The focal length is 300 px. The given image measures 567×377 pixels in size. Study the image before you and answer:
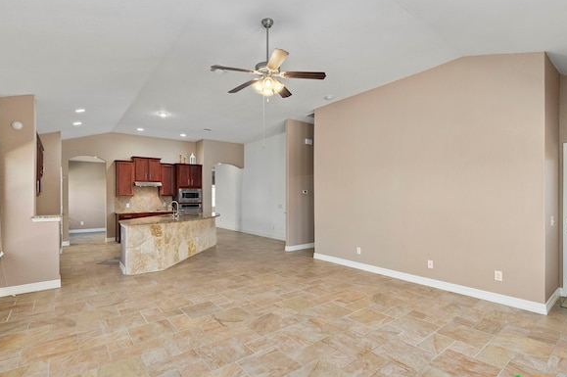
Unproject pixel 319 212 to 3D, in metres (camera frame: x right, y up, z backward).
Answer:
(0.75, -0.51, -6.13)

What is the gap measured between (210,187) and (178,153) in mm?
1499

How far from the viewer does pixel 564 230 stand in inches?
156

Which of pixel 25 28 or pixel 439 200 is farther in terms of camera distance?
pixel 439 200

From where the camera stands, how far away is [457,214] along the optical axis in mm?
4088

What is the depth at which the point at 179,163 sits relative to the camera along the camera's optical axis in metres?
9.25

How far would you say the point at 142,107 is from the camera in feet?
19.9

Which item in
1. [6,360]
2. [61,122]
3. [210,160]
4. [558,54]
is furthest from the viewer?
[210,160]

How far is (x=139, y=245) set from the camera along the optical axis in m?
5.06

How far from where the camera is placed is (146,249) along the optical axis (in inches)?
202

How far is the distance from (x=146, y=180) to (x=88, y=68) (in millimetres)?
5343

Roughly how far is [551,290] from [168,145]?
9261mm

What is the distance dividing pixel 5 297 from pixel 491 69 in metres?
6.97

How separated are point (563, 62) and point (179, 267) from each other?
6355 mm

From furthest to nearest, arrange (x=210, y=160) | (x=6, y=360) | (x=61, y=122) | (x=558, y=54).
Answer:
(x=210, y=160) > (x=61, y=122) > (x=558, y=54) > (x=6, y=360)

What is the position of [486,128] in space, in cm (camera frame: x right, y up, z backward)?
(260, 76, -384)

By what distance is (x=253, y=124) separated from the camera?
7.52 meters

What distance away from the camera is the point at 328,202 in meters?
5.95

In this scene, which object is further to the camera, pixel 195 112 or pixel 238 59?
pixel 195 112

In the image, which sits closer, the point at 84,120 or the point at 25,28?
the point at 25,28

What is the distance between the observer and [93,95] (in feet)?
15.4

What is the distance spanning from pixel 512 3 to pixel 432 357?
125 inches

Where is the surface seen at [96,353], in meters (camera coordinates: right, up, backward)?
(-1.61, -1.43, -2.52)
